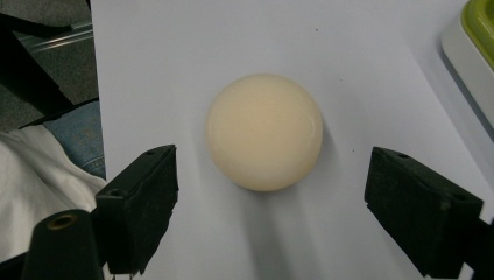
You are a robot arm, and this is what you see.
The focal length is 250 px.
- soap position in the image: x=263, y=139
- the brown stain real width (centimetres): No brown stain in this image.
